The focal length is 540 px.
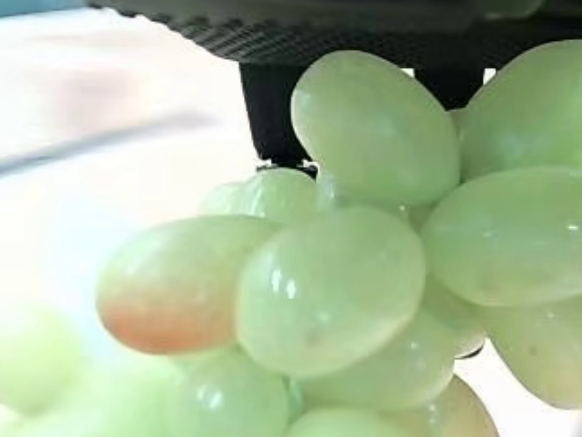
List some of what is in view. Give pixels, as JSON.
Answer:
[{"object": "green grapes", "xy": [352, 322]}]

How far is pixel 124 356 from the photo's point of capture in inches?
3.92

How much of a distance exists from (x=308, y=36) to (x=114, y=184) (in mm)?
294

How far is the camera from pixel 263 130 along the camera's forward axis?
107 mm

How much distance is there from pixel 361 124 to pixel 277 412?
0.043 m

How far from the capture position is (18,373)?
4.41 inches

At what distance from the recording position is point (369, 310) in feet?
0.234

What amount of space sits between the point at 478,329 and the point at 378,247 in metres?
0.023

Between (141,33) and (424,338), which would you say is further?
(141,33)

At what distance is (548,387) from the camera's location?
77 mm

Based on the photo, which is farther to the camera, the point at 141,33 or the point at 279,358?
the point at 141,33

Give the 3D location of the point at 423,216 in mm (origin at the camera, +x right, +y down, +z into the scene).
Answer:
(20, 0, 79)

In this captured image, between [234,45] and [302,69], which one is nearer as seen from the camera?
[234,45]

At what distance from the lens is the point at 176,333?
80mm

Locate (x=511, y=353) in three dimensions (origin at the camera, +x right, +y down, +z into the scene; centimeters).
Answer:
(3.4, 2.1, 7.9)

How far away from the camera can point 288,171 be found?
0.093 metres

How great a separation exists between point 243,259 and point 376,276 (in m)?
0.020

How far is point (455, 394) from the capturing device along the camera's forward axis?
8.5 cm
